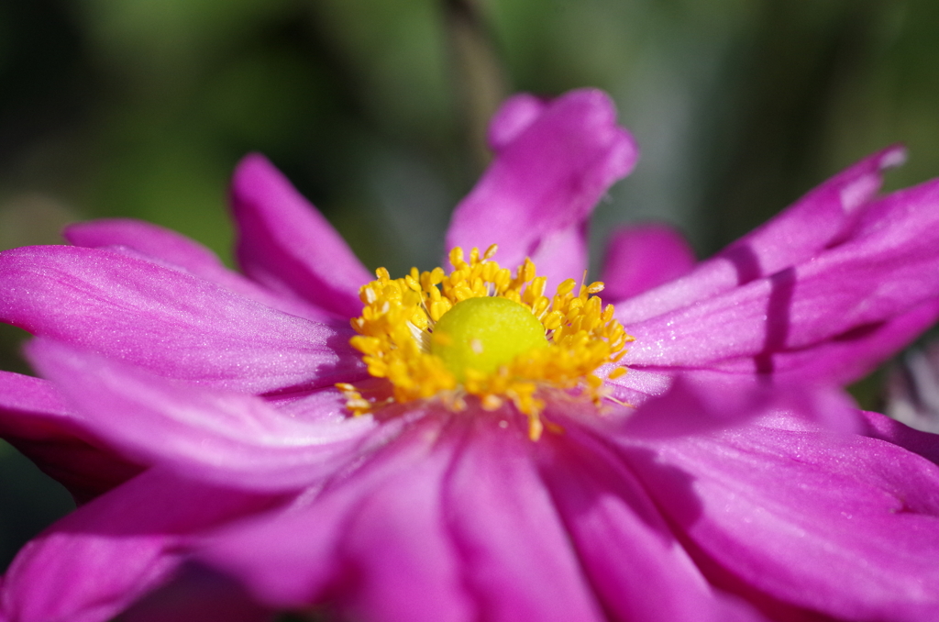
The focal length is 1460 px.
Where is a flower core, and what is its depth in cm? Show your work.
Pixel: (483, 338)
Edge pixels: (354, 338), (630, 340)
Span in pixels = sqrt((630 - 354)^2 + (340 - 338)^2) = 276 px
True span ≈ 1.9 cm
Depth = focal length * true span / span in pixels = 1460 * 1.9 / 276 = 10.1 cm
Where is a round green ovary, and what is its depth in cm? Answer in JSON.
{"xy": [485, 335], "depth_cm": 10.1}
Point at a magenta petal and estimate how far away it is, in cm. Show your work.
Pixel: (197, 423)
Edge pixels: (34, 363), (338, 465)
Span in pixels = sqrt((338 - 34)^2 + (465 - 363)^2) = 321 px
True span ≈ 1.9 cm
Depth = focal length * true span / span in pixels = 1460 * 1.9 / 321 = 8.6 cm
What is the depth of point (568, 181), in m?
0.119
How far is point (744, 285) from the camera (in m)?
0.106
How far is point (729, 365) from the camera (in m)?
0.105
